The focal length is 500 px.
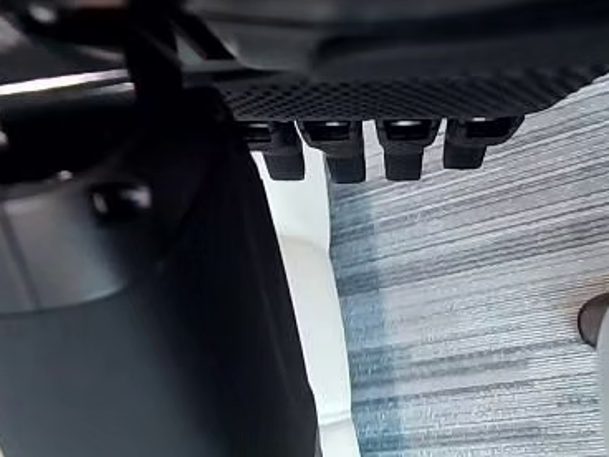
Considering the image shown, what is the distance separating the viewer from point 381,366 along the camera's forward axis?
0.635m

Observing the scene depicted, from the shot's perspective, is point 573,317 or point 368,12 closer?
point 368,12

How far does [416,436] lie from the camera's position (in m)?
0.599

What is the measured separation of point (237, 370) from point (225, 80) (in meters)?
0.037

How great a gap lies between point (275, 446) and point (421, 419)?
0.589 metres

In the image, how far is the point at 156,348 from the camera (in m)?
0.052

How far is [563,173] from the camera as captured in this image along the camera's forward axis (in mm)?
569

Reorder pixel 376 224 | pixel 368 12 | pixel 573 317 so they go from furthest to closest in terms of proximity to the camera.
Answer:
pixel 376 224
pixel 573 317
pixel 368 12

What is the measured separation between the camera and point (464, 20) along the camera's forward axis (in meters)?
0.052

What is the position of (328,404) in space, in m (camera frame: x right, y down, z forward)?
(0.028, 0.204, 0.568)

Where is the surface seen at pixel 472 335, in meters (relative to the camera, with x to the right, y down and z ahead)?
(0.205, 0.131, 0.587)

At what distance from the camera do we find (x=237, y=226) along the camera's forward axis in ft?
0.205

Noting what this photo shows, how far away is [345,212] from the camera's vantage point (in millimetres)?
705

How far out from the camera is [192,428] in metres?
0.056

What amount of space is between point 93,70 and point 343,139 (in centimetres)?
6.9

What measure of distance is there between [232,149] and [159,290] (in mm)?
22

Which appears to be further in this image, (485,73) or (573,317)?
(573,317)

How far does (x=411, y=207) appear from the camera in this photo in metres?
0.657

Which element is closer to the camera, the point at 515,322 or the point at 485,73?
the point at 485,73

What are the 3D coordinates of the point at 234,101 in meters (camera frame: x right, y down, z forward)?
(-0.010, -0.018, 0.073)

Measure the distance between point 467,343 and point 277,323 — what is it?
1.870 ft

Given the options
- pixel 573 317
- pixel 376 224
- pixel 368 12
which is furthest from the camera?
pixel 376 224

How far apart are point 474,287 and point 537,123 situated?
0.217 m
